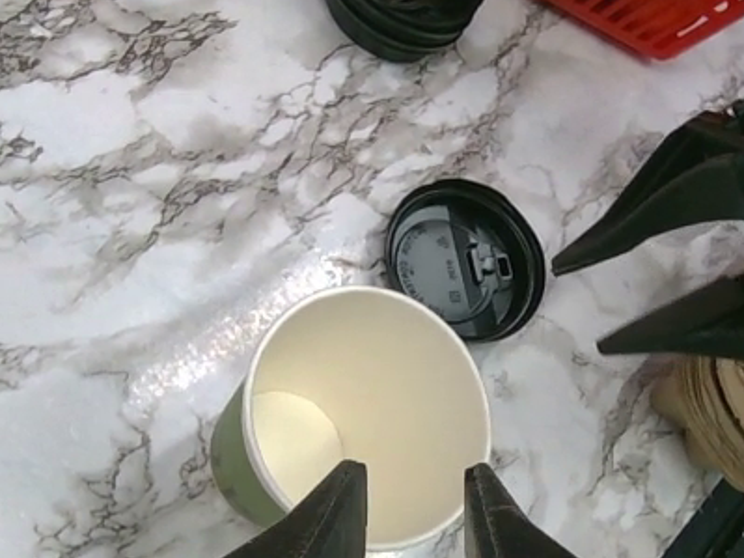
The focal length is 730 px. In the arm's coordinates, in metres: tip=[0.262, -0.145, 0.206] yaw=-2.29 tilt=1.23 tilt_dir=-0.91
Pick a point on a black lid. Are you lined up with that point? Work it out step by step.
Black lid: at (463, 252)
Spot straight below the gripper: (212, 551)
Gap right in the image ≈ 0.119 m
Gap up in the image ≈ 0.166 m
Image right, in the arm's axes = (cos(yaw), sin(yaw)) = (cos(-2.29), sin(-2.29)) = (-0.659, -0.752)
Image up, in the arm's axes = (-sin(yaw), cos(yaw)) = (0.752, -0.659)
Move = gap right × image right + gap up × image up = 0.119 × (-0.659, -0.752) + 0.166 × (0.752, -0.659) = (0.046, -0.199) m
Target = tip + move = (0.262, -0.145) + (0.046, -0.199) = (0.308, -0.344) m
Length of the move = √(0.046² + (-0.199)²) = 0.204 m
Lined up (within 0.02 m)? 0.204 ≥ 0.02, so no
